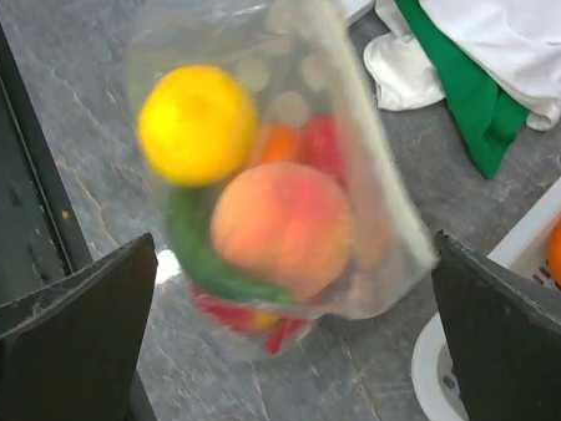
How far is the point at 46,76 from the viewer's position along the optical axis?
44.0 centimetres

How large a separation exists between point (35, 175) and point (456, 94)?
0.37m

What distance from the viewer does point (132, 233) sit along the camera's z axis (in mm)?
394

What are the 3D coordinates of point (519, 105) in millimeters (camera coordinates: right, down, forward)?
(216, -95, 426)

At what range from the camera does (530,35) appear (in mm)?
414

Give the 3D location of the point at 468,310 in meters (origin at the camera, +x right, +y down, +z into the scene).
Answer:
(0.046, 0.024, 0.118)

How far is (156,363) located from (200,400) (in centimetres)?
4.1

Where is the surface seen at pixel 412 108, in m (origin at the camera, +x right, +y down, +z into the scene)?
(0.122, -0.094, 0.440)

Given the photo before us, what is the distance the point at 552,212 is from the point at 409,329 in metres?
0.14

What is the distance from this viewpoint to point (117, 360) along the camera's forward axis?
0.12m

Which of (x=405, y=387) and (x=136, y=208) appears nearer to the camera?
(x=405, y=387)

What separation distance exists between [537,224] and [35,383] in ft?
0.96

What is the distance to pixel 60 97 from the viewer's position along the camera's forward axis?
433mm

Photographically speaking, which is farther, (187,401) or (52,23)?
(52,23)

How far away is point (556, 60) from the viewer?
1.384ft

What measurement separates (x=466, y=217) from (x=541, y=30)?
0.605ft

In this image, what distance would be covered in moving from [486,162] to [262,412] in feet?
0.91

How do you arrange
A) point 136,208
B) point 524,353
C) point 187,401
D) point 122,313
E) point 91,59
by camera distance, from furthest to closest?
point 91,59
point 136,208
point 187,401
point 122,313
point 524,353

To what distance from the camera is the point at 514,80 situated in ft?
1.34

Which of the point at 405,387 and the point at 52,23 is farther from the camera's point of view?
the point at 52,23

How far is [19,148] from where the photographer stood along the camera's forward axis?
41.4 centimetres

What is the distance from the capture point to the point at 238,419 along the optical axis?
1.154 feet

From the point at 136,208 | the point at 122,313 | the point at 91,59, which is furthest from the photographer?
the point at 91,59
